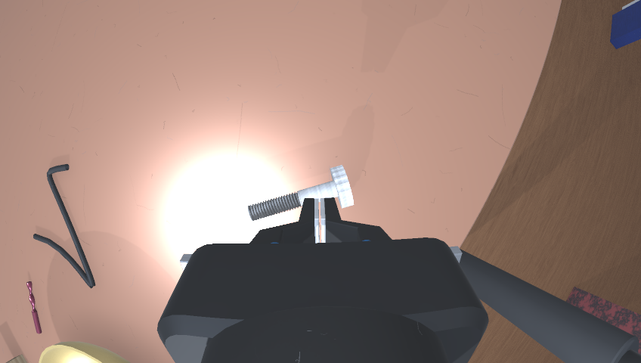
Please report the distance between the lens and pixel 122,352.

0.221 m.

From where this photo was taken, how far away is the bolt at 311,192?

0.202 m.

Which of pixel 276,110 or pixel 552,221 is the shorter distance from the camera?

Pixel 276,110.

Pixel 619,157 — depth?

1.065 m.

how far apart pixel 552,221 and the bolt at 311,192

1.360 m.

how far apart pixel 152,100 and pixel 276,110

0.108 m.

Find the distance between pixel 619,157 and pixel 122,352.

2.035 m.

